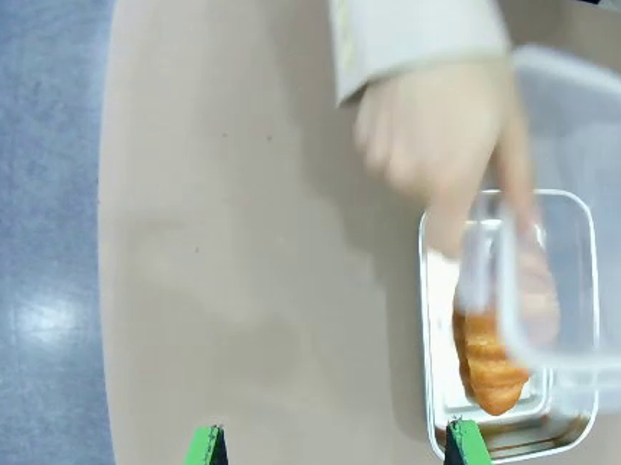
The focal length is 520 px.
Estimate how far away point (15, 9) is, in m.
1.066
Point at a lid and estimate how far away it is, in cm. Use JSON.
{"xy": [589, 295], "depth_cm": 36.4}
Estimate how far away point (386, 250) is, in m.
0.377
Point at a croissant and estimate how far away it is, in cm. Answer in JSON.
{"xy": [493, 379], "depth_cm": 36.3}
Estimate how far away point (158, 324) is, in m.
0.360
